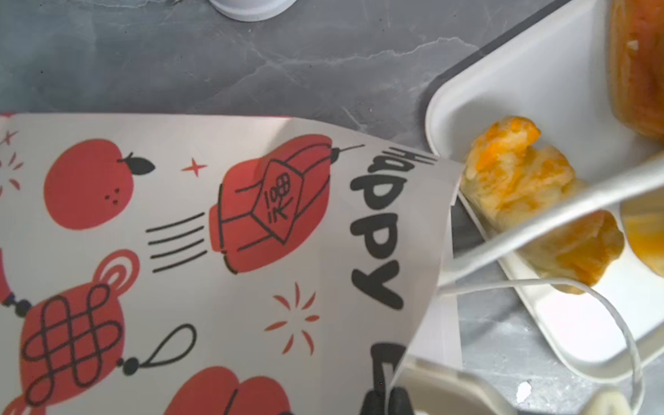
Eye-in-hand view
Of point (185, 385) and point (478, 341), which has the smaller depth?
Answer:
point (185, 385)
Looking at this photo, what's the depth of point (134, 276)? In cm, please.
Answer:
20.1 cm
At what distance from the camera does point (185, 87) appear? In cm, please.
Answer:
30.5 cm
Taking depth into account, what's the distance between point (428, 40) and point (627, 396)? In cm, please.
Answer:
27.6 cm
